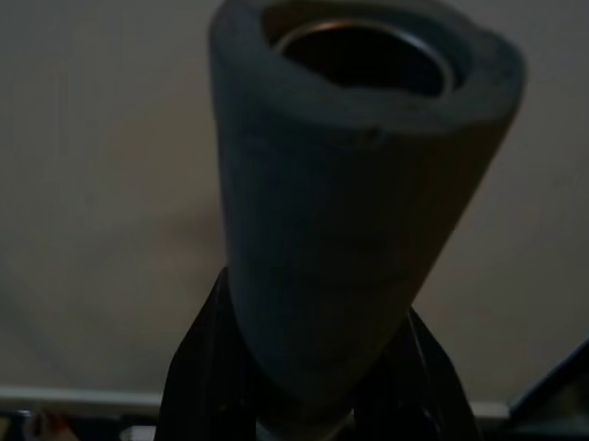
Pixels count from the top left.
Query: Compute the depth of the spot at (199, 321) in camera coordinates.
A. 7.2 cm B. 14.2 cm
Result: A. 7.2 cm
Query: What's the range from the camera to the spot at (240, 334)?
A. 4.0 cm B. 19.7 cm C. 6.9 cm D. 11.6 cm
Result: C. 6.9 cm
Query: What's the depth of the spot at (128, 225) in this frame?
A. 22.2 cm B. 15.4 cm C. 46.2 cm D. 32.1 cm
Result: D. 32.1 cm
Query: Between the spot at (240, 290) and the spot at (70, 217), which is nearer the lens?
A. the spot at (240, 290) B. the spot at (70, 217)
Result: A. the spot at (240, 290)
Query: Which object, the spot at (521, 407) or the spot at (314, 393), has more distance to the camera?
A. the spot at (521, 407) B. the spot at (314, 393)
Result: A. the spot at (521, 407)
